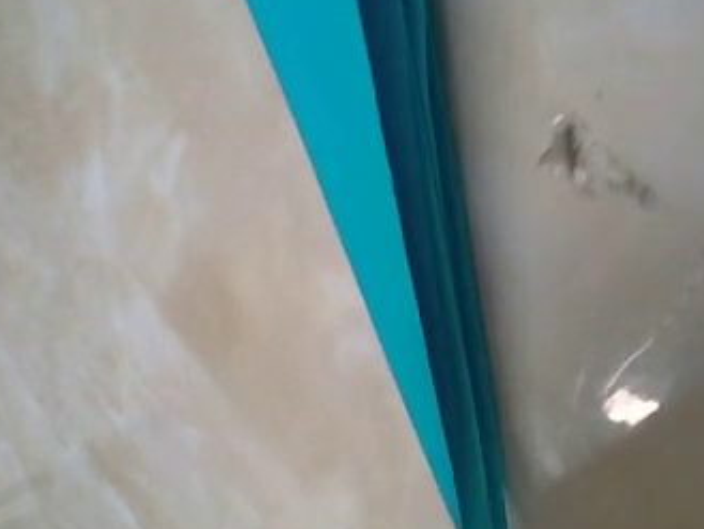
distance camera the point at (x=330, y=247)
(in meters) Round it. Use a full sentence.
From where the picture was taken, the point at (x=330, y=247) is about 0.11 m away.
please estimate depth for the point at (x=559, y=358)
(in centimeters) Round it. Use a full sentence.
The point at (x=559, y=358) appears at a camera distance of 8 cm.
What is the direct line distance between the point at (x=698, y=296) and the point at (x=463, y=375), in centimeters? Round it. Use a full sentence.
The vector from the point at (x=698, y=296) to the point at (x=463, y=375) has a length of 3 cm.
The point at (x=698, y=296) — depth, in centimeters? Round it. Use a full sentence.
The camera is separated from the point at (x=698, y=296) by 7 cm.
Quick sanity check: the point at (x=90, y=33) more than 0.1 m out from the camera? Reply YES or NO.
YES
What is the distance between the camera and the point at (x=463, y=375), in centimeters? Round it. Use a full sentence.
In camera coordinates, the point at (x=463, y=375) has a depth of 9 cm.
